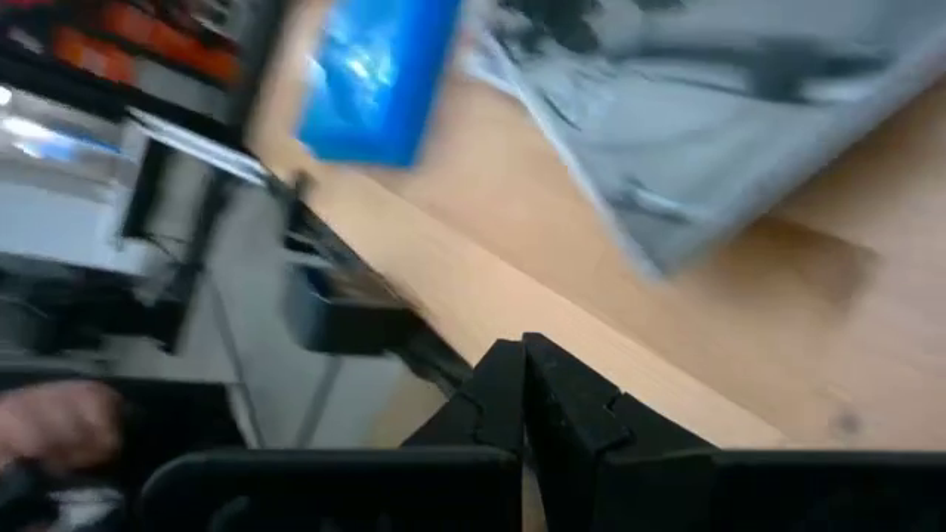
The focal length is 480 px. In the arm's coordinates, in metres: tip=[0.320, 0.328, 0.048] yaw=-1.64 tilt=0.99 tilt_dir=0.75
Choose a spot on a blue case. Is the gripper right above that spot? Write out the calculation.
Blue case: pixel (376, 68)
Spot straight below the gripper: (650, 359)
Offset right in the picture ≈ -0.141 m
Offset up in the picture ≈ 0.168 m
Picture right, in the arm's axes = (cos(yaw), sin(yaw)) = (cos(-1.64), sin(-1.64)) = (-0.069, -0.998)
Picture up, in the arm's axes = (-sin(yaw), cos(yaw)) = (0.998, -0.069)
Move = offset right × picture right + offset up × picture up = -0.141 × (-0.069, -0.998) + 0.168 × (0.998, -0.069) = (0.177, 0.129) m
Goal = tip + move = (0.320, 0.328) + (0.177, 0.129) = (0.497, 0.457) m
Length of the move = √(0.177² + 0.129²) = 0.219 m
Lined up (within 0.02 m)? 0.219 ≥ 0.02, so no
